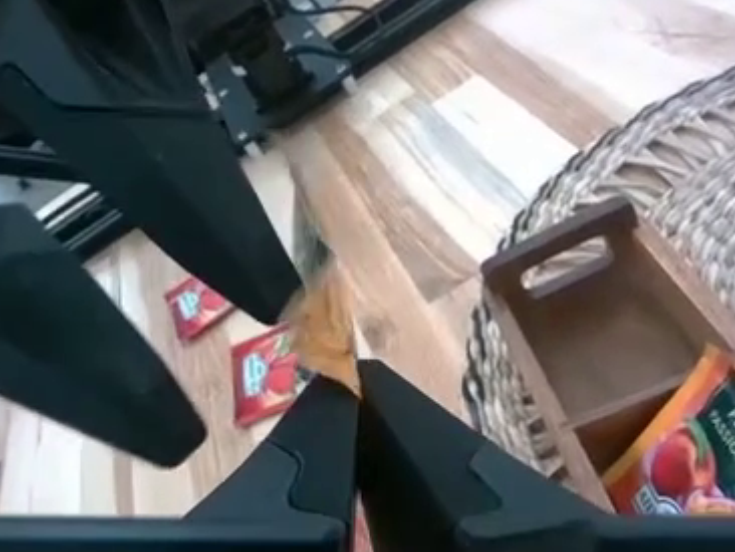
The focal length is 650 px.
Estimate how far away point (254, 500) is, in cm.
6.1
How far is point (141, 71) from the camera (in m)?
0.108
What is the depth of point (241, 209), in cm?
10.1
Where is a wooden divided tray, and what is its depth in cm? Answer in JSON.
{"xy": [607, 328], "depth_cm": 30.6}
